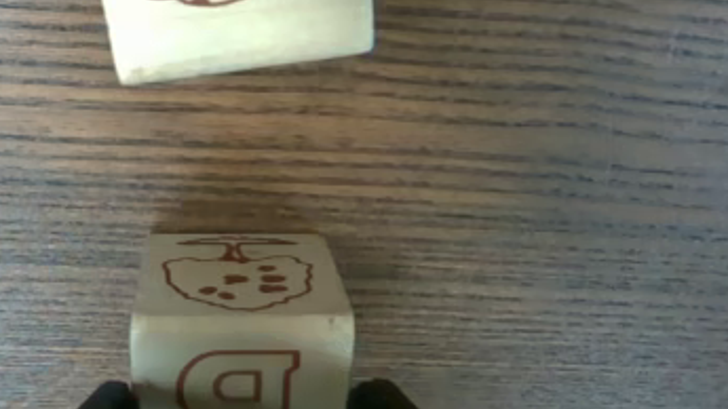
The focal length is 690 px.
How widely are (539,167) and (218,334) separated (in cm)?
6.4

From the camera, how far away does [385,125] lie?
0.116 m

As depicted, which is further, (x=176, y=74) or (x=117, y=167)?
(x=117, y=167)

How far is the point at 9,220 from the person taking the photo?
10.9cm

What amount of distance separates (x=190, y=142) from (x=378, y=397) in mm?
51

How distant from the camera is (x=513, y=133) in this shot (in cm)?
12.2

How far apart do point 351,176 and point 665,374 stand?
77 mm

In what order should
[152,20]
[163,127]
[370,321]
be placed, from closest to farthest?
[152,20] < [163,127] < [370,321]

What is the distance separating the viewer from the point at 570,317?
0.137 meters

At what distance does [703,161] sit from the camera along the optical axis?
0.130 metres

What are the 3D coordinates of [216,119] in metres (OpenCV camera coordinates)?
(-0.024, -0.014, 0.110)

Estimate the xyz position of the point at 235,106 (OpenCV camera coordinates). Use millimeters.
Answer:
(-21, -16, 110)

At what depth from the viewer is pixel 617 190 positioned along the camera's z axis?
129 mm

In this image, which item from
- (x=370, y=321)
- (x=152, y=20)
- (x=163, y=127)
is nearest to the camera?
(x=152, y=20)

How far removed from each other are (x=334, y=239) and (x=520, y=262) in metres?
0.035

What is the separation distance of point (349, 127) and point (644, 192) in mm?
55

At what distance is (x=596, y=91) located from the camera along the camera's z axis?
12.2cm

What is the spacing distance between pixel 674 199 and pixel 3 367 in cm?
12.5

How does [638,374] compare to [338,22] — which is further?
[638,374]

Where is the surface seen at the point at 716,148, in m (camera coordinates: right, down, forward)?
(0.061, -0.010, 0.130)

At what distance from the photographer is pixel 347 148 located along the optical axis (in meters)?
0.116

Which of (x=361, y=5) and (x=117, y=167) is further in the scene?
(x=117, y=167)

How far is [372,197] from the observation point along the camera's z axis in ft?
0.395
